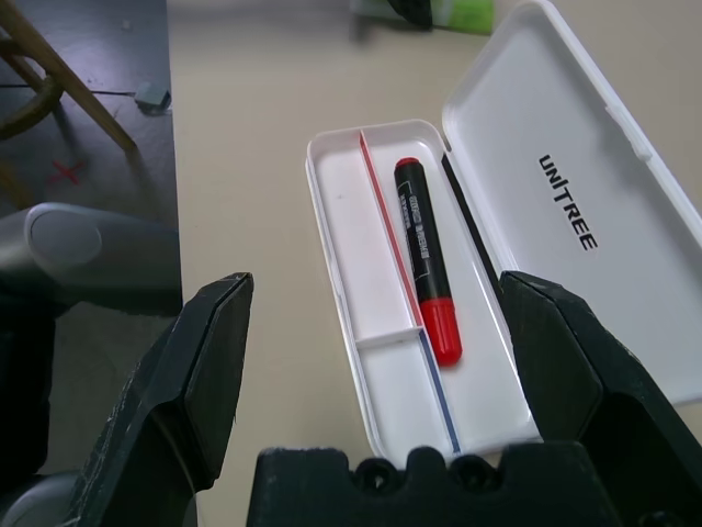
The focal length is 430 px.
How far away does the surface at (644,257) sit from the point where this was shot? Tell me briefly. Around 17.1 cm.
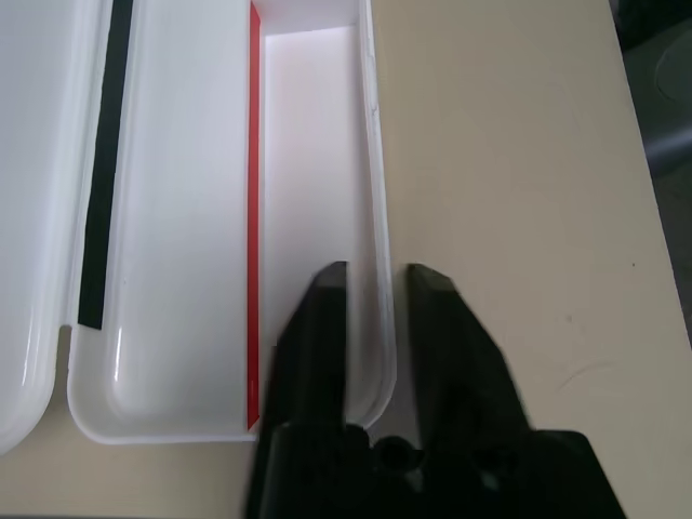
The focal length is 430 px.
How far away does the surface at (245,62) sit from the point where this was shot? Tell me briefly. Around 14.8 cm.
